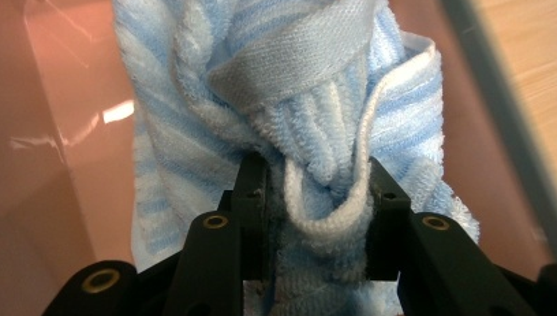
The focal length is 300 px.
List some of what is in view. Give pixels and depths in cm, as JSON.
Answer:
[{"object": "blue striped towel", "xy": [292, 108], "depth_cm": 8.3}]

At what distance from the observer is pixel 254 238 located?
0.250 feet

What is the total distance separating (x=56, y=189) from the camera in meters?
0.15

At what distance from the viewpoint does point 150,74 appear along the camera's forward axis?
0.11 m

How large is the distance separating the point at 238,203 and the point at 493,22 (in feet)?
0.89

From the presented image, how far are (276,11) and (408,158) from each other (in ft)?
0.22

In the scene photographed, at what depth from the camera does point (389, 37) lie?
4.02 inches

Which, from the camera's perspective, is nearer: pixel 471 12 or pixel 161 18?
pixel 161 18

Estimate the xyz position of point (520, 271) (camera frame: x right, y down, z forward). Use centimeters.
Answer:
(16.9, 7.9, 20.3)

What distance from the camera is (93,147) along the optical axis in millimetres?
161

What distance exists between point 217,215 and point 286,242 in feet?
0.07

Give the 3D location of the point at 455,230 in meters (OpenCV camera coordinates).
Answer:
(0.041, 0.017, 0.068)

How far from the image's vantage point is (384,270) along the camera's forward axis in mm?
79

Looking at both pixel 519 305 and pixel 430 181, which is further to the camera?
pixel 430 181

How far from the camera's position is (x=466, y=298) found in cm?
5.0

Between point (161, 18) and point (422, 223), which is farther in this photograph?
point (161, 18)

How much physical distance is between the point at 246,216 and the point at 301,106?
0.03m

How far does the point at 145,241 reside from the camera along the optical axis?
0.14 metres
